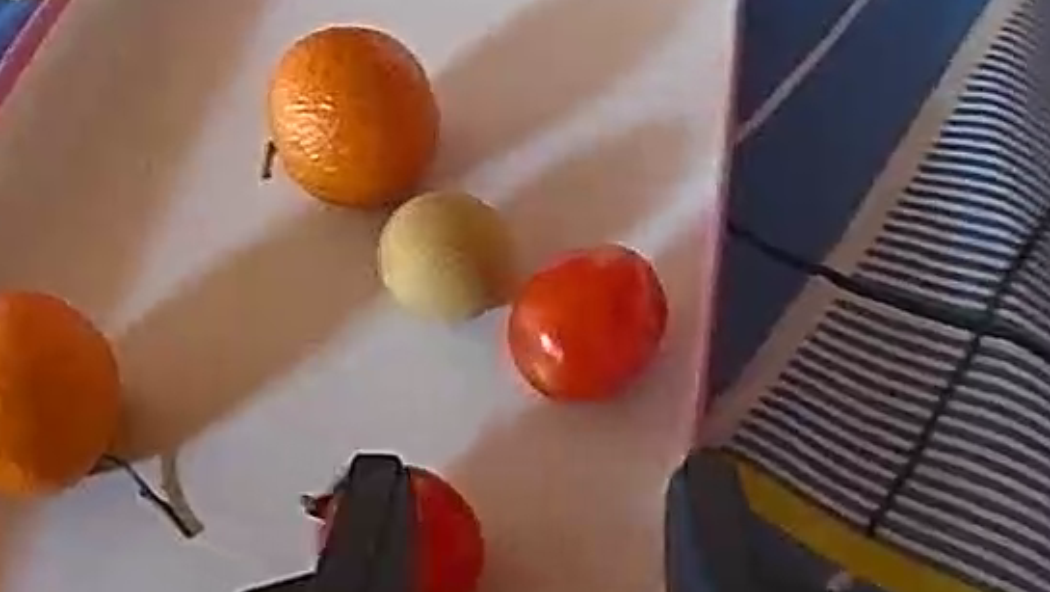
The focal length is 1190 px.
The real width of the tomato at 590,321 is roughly 0.030 meters.
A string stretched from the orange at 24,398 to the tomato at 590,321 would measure 0.108 meters.
